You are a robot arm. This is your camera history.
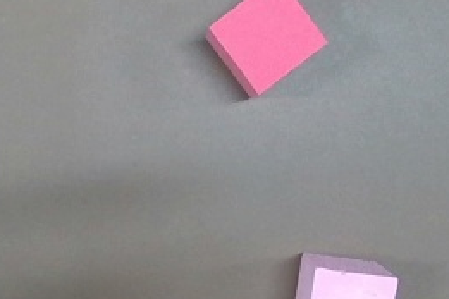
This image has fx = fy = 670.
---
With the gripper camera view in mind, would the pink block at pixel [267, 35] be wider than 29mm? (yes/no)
yes

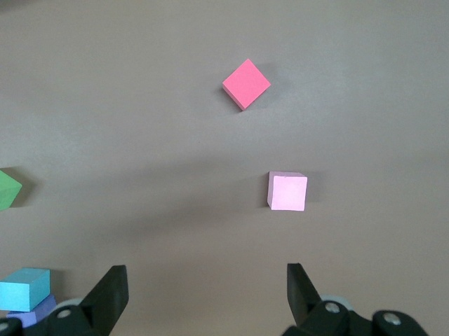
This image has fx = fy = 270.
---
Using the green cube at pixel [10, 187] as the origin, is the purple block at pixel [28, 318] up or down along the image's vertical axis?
down

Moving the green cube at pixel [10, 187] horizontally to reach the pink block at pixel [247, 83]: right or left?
right

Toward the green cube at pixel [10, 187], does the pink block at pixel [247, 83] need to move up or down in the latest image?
down

